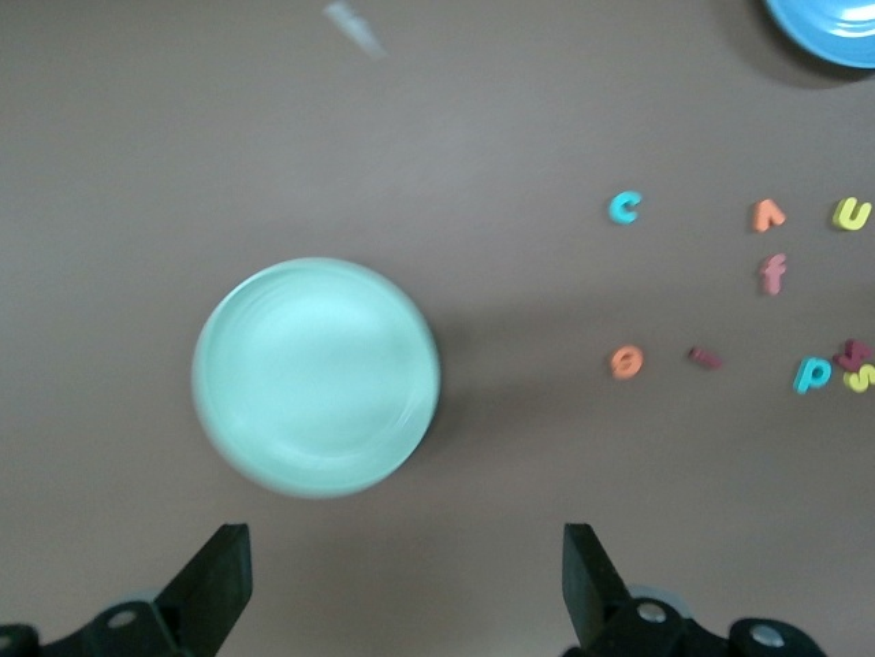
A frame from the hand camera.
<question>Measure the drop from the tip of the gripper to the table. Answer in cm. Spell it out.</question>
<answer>thirty centimetres</answer>
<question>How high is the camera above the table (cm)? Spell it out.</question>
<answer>forty-five centimetres</answer>
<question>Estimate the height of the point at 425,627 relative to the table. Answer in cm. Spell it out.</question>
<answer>zero centimetres</answer>
